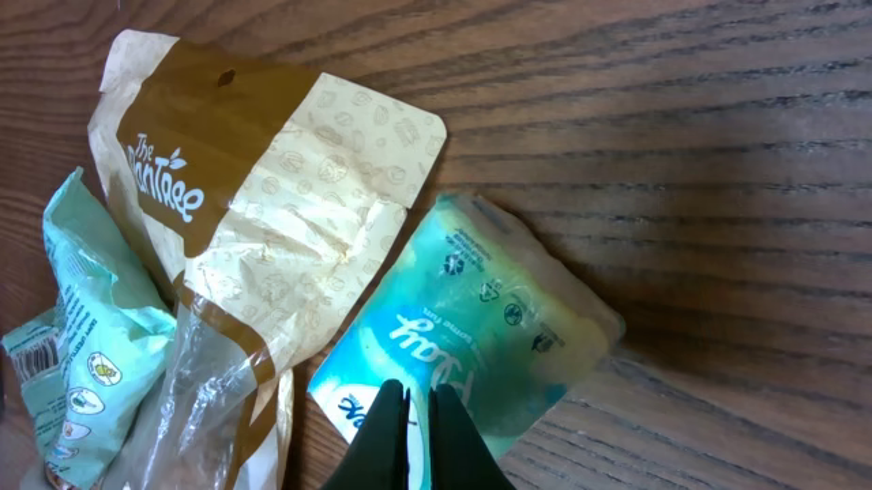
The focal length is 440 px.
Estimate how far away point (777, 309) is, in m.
0.09
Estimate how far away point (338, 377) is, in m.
0.12
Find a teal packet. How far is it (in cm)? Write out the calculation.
Location: (480, 320)
Endpoints: (381, 281), (530, 423)
Size in the image = √((530 − 381)² + (423 − 281)²) = 206 px
True size ≈ 4.8 cm
Distance = focal length × true size ÷ size in the image = 440 × 4.8 ÷ 206 = 10.3 cm
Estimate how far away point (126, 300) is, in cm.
14.0
